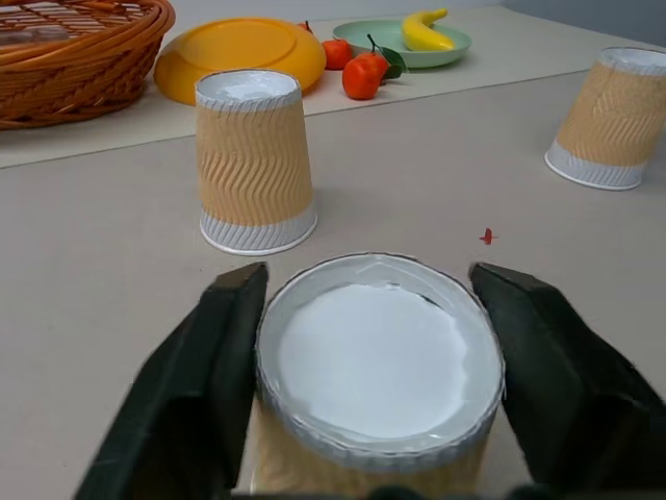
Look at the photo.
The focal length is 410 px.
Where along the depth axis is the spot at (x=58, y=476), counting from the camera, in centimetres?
13.6 cm
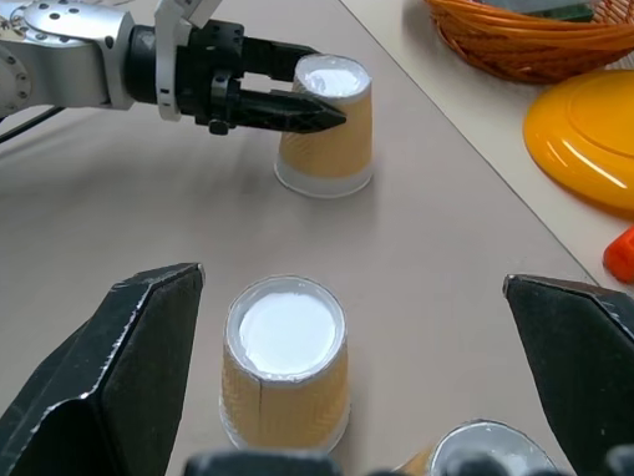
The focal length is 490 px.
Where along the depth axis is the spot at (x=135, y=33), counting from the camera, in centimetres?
30.3 cm
